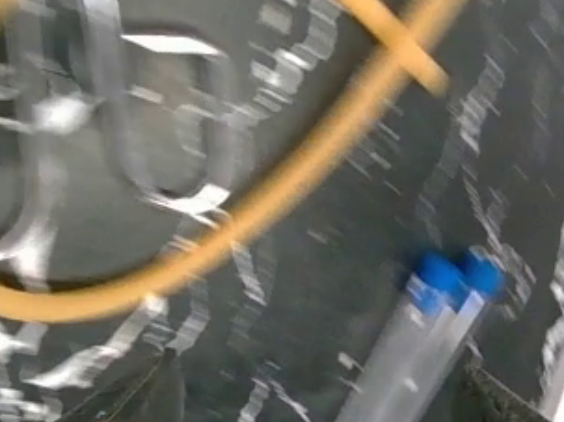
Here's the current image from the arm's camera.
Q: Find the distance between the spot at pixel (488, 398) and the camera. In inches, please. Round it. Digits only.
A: 4
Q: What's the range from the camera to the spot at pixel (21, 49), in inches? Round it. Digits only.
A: 7
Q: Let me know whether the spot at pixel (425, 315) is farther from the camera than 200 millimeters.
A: yes
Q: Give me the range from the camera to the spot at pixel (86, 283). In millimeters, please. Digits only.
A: 216
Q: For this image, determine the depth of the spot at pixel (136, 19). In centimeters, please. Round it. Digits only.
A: 19
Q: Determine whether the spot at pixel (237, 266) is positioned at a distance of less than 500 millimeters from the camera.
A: yes
